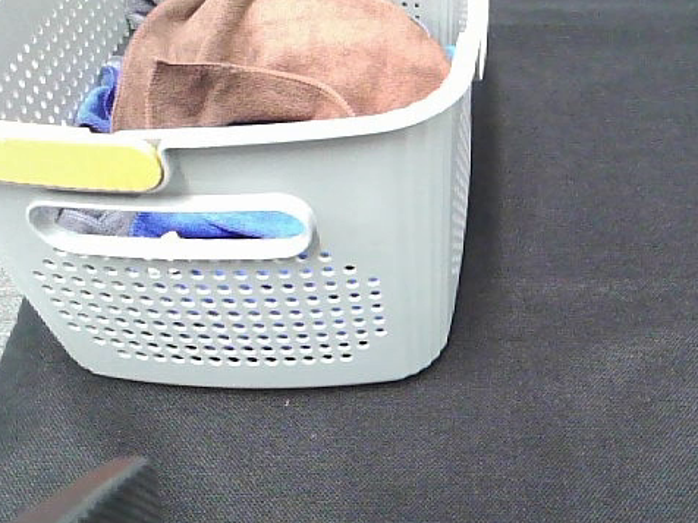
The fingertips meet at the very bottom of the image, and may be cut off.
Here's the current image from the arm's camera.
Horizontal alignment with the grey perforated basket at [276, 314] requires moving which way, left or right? Going by the photo, left.
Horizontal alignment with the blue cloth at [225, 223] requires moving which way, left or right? Going by the photo, left.
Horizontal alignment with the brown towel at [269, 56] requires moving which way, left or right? Going by the photo, left.
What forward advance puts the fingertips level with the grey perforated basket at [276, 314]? About 0.234 meters, forward only.
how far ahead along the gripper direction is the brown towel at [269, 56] Roughly 0.389 meters ahead of the tips.
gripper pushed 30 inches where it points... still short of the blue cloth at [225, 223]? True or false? false
